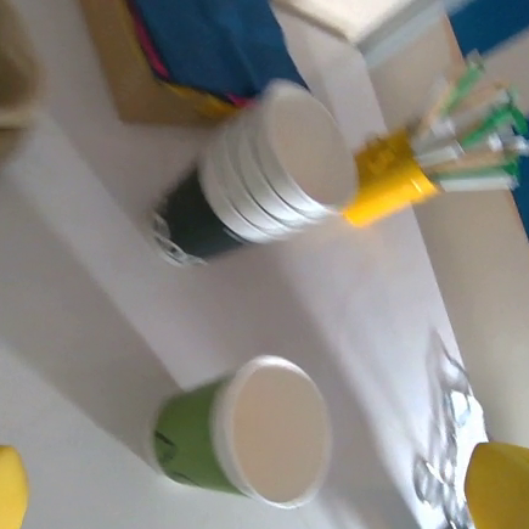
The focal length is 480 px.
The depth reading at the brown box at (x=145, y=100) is 39.1 centimeters.
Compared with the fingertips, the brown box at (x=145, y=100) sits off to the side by 7.9 centimeters to the left.
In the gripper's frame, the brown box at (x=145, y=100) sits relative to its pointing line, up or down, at 4.4 centimeters up.
